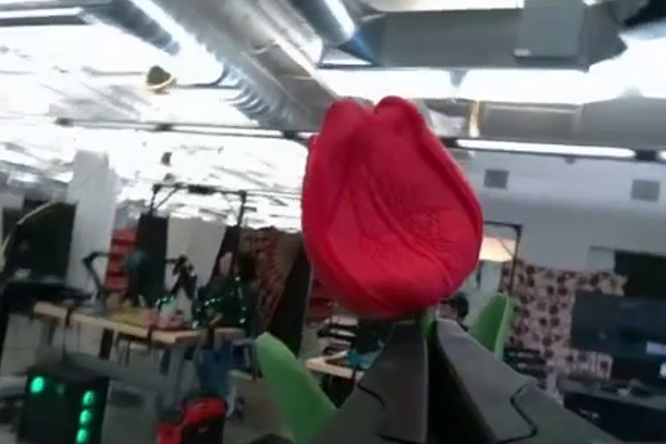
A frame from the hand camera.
Q1. Could you tell me whether the tulip would fit into a gap 0.023 m wide? Yes or no?
A1. no

Q2. How much distance separates the camera from the tulip, in meters?
A2. ~0.105 m

